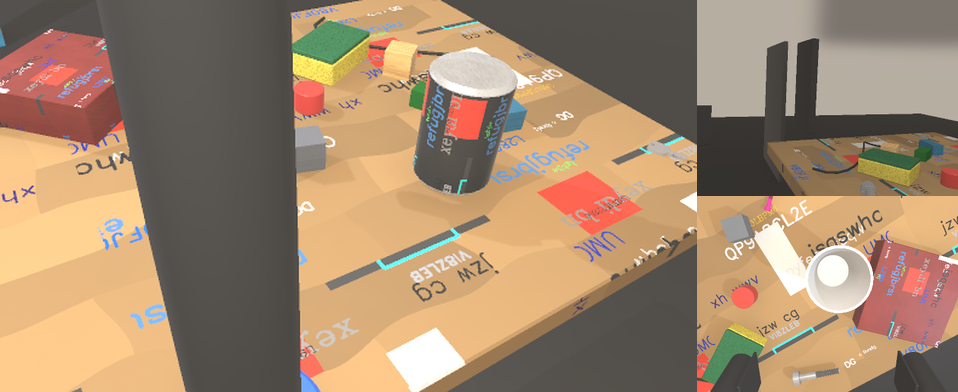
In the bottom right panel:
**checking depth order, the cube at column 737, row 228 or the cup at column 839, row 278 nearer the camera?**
cube

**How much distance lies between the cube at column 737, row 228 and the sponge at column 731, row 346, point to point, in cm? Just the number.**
17.4

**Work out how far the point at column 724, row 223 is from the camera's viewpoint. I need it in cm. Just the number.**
29.4

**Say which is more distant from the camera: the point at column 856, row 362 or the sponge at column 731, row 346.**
point at column 856, row 362

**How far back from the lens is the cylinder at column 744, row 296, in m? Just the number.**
0.323

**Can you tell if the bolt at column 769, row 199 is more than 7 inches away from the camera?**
Yes

